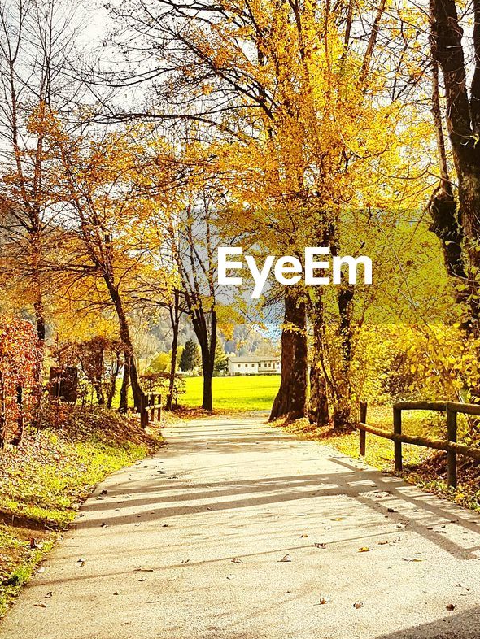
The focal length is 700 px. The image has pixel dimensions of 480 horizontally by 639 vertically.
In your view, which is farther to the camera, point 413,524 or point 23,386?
point 23,386

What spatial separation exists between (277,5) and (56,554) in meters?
14.2

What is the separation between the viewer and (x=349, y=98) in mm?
14282

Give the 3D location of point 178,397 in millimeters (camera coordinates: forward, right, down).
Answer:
(45331, -3842, 4927)

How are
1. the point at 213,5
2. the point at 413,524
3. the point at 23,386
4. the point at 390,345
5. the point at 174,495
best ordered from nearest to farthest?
the point at 413,524
the point at 174,495
the point at 23,386
the point at 390,345
the point at 213,5

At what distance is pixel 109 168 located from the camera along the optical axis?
56.0 feet

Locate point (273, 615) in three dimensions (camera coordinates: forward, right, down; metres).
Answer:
(4.59, 0.22, 1.88)

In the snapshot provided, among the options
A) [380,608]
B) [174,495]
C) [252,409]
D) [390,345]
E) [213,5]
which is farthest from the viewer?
[252,409]

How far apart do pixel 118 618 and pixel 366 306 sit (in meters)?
11.9

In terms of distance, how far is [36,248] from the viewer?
18.1 m

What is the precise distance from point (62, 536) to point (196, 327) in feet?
87.8

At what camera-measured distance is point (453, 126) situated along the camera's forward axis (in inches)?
380

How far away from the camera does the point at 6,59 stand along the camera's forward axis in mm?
18638

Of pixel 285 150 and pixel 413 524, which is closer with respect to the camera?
pixel 413 524

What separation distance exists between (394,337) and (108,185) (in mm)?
9722

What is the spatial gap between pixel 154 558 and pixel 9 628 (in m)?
1.69

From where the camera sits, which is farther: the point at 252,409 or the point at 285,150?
the point at 252,409

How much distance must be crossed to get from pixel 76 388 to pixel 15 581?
37.3 feet

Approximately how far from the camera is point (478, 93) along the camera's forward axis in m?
9.57

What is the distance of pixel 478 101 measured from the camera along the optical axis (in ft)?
31.3

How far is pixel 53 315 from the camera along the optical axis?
2059 centimetres

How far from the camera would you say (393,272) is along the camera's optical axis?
14.9m

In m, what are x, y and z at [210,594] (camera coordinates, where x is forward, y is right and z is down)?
(5.08, -0.20, 1.92)
